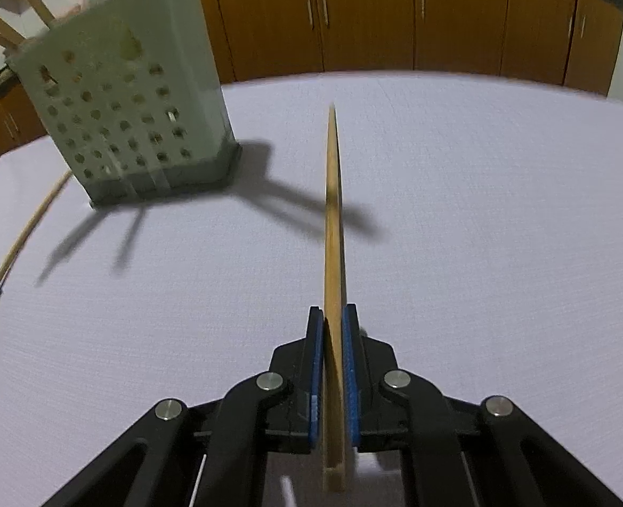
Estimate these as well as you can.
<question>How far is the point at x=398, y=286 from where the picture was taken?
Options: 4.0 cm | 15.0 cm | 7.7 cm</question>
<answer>15.0 cm</answer>
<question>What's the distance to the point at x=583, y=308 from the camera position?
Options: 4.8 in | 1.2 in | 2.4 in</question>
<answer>4.8 in</answer>
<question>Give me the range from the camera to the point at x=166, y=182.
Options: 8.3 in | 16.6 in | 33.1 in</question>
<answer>8.3 in</answer>
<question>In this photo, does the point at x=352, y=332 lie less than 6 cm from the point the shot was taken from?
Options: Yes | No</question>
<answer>No</answer>
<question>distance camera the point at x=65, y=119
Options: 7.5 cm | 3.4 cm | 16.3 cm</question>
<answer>16.3 cm</answer>
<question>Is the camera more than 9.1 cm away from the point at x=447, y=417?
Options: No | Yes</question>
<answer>No</answer>
